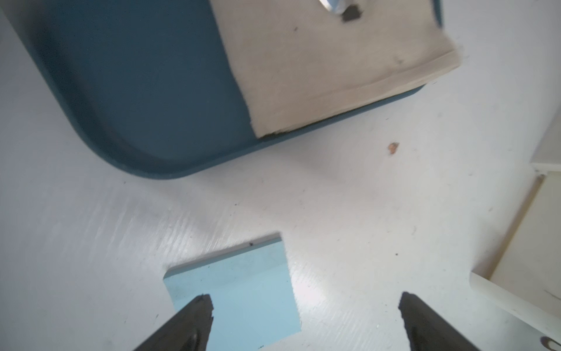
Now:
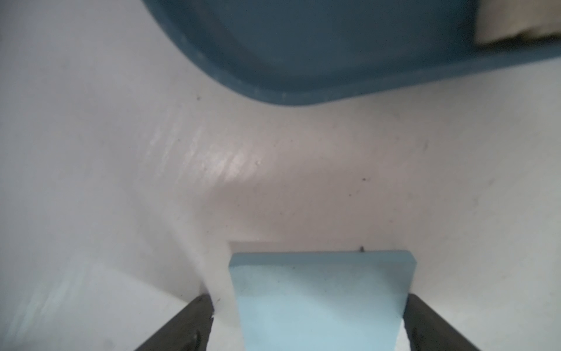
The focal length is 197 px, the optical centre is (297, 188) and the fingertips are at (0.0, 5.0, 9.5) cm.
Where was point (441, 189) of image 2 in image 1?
[280, 200]
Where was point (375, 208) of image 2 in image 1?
[249, 218]
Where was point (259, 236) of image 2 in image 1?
[182, 254]
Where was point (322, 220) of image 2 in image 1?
[220, 233]
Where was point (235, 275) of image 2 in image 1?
[168, 284]
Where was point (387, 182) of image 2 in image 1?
[250, 203]
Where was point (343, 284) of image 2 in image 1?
[243, 269]
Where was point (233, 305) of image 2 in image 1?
[172, 306]
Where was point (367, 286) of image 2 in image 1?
[260, 265]
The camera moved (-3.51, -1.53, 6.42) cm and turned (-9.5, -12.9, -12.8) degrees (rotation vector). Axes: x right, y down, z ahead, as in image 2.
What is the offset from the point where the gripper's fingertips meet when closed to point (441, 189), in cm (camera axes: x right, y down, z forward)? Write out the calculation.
Match in image 1: (280, 200)
Lens distortion: small
Without the rotation = (280, 200) rotated by (9.5, 12.9, 12.8) degrees = (326, 168)
Shift in x = 326 − 441 = -115 px
Pixels from centre = 326 − 297 = 29 px
Depth = (focal length × move right − pixels from centre × move ahead) / shift = (197 × (-3.51) − 29 × 6.42) / (-115) = (-691.47 − 186.18) / (-115) = -877.65 / (-115) = 7.6 cm
Right of the camera = (x − centre x) × depth / focal length = (441 − 297) × 7.6 / 197 = 5.6 cm
Down from the camera = (y − centre y) × depth / focal length = (189 − 188) × 7.6 / 197 = 0.0 cm
From the fingertips = (right, down, depth) − fingertips = (5.6, 0.0, 7.6) − (0.0, 5.0, 9.5) = (5.6, -5.0, -1.9) cm
Between the fingers? no
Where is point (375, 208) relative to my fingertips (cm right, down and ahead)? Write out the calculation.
Match in image 1: (249, 218)
Lens distortion: small
Without the rotation = (249, 218) rotated by (9.5, 12.9, 12.8) degrees = (293, 179)
Shift in x = 293 − 375 = -82 px
Pixels from centre = 293 − 297 = -4 px
Depth = (focal length × move right − pixels from centre × move ahead) / shift = (197 × (-3.51) − (-4) × 6.42) / (-82) = (-691.47 − (-25.68)) / (-82) = -665.79 / (-82) = 8.1 cm
Right of the camera = (x − centre x) × depth / focal length = (375 − 297) × 8.1 / 197 = 3.2 cm
Down from the camera = (y − centre y) × depth / focal length = (208 − 188) × 8.1 / 197 = 0.8 cm
From the fingertips = (right, down, depth) − fingertips = (3.2, 0.8, 8.1) − (0.0, 5.0, 9.5) = (3.2, -4.2, -1.4) cm
Between the fingers? no
